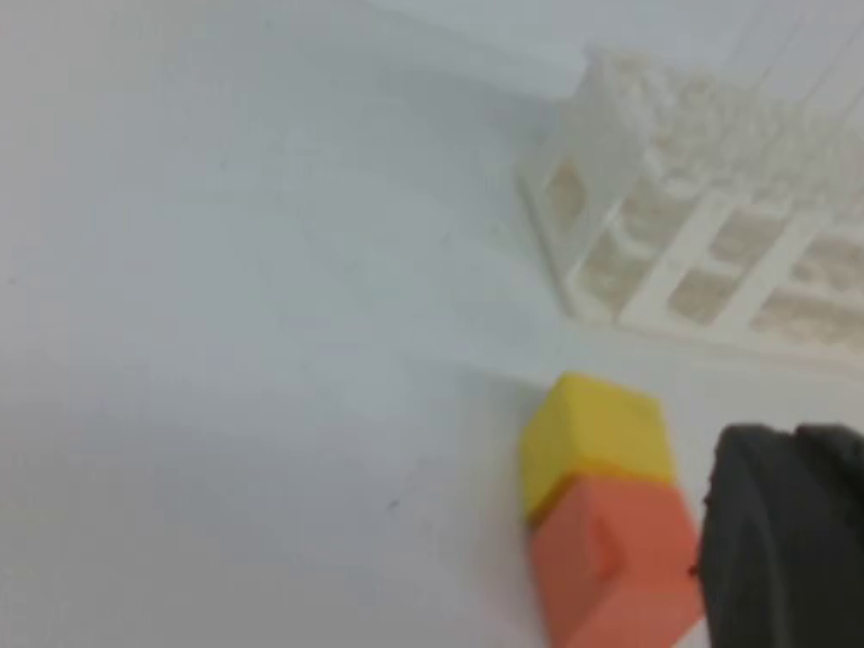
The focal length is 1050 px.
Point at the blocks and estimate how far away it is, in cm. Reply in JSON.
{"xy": [601, 508], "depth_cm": 30.1}
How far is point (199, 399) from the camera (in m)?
0.34
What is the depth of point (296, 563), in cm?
29.4
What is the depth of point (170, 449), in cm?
31.4
